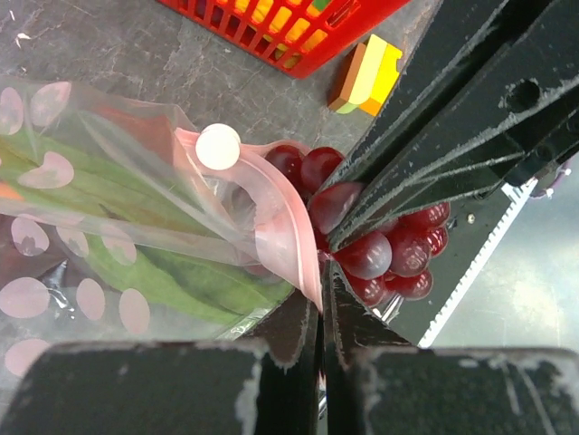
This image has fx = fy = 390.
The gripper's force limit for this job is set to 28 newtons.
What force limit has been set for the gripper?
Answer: The gripper's force limit is 28 newtons.
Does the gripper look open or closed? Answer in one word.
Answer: Closed
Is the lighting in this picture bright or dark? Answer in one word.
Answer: Bright
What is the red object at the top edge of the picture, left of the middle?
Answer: A plastic basket with slots
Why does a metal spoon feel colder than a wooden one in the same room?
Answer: Metal conducts heat away from your hand faster than wood does.
How far is the purple grapes near (391, 249) to pixel (394, 95)? (Unit: mm)
Answer: 67 mm
How far apart are pixel (96, 375) and pixel (462, 288) in real space, point to point? (Unit: mm)
Answer: 455 mm
